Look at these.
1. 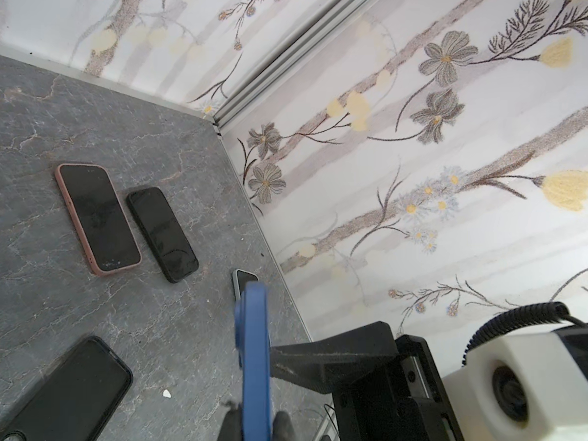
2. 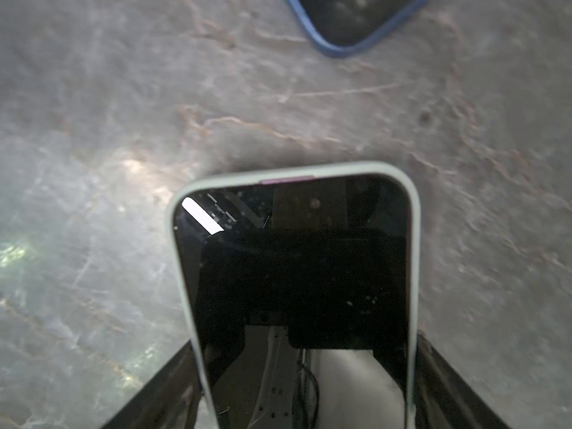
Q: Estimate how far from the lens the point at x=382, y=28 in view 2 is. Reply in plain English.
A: That's 2.5 in.
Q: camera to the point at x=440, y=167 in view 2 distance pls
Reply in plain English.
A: Approximately 3.1 in.
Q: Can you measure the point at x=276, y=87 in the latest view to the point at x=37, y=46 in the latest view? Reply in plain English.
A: roughly 2.7 in
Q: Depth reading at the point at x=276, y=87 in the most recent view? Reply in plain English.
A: I'd say 3.0 in.
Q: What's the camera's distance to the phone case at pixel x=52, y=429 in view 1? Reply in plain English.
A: That's 11.1 in.
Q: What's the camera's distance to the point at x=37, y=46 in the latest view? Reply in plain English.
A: Close to 3.0 in.
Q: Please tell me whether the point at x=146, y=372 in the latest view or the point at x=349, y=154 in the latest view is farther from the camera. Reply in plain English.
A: The point at x=146, y=372 in the latest view lies farther out.
